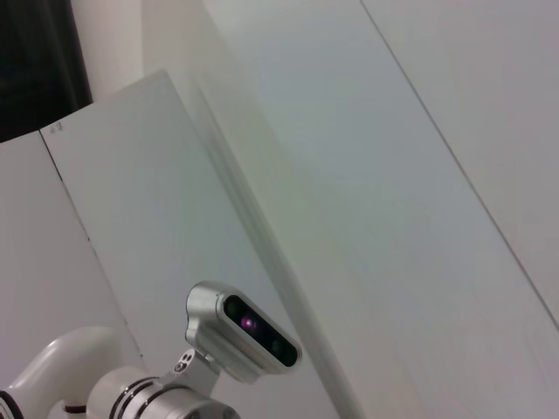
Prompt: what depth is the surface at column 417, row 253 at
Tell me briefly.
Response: 0.67 m.

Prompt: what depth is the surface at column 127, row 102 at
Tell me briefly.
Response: 1.36 m.

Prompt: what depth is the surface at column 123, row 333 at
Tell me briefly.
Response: 1.27 m.

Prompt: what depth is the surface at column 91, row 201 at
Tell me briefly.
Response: 1.32 m.

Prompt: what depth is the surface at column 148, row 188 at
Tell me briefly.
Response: 1.32 m.

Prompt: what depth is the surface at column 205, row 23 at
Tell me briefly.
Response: 1.02 m.

